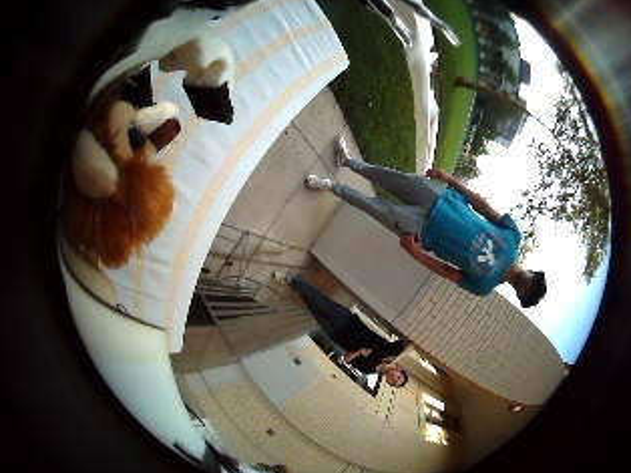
Q1. What depth would a depth sensor at the camera report for the surface at [340, 306]? (Unit: metres)
A1. 1.46 m or so.

Q2. What depth would a depth sensor at the camera report for the surface at [400, 260]? (Unit: metres)
A2. 1.21 m or so.

Q3. What depth would a depth sensor at the camera report for the surface at [332, 337]? (Unit: metres)
A3. 1.40 m or so.

Q4. What depth would a depth sensor at the camera report for the surface at [425, 260]? (Unit: metres)
A4. 0.70 m or so.

Q5. What depth would a depth sensor at the camera report for the surface at [294, 202]? (Unit: metres)
A5. 1.21 m or so.

Q6. What depth would a depth sensor at the camera report for the surface at [400, 190]? (Unit: metres)
A6. 0.80 m or so.

Q7. Quick one: depth of the surface at [388, 266]? (Unit: metres)
A7. Looks like 1.26 m.

